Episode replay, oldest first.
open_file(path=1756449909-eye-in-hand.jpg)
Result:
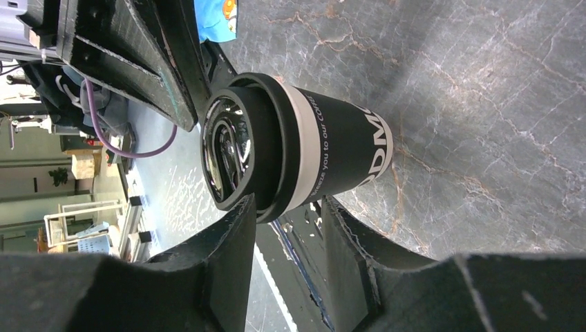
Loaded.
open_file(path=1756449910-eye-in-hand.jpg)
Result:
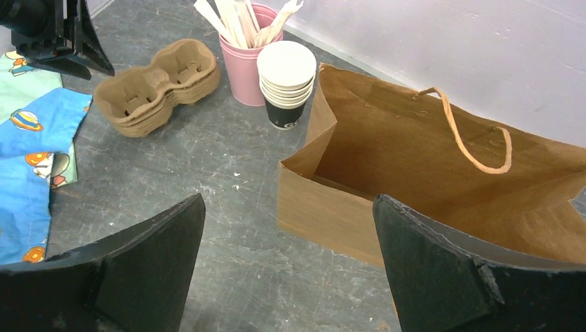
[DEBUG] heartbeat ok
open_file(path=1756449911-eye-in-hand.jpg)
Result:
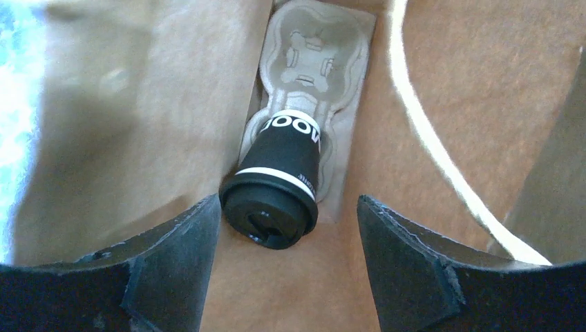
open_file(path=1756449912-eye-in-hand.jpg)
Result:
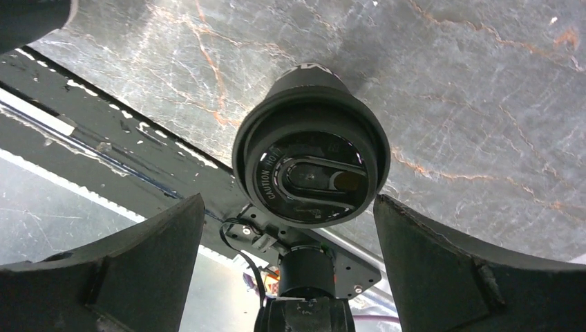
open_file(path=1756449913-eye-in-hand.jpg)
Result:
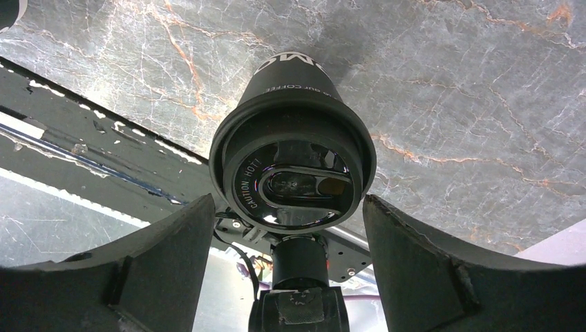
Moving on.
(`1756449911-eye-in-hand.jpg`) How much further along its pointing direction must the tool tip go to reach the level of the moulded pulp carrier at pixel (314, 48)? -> 21.1 cm
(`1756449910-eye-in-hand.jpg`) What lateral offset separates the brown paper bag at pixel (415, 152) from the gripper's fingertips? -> right by 15.0 cm
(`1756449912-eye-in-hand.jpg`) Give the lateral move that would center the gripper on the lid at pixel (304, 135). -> right by 0.8 cm
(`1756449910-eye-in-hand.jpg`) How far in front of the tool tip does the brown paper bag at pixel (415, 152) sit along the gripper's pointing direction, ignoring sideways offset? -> 15.8 cm
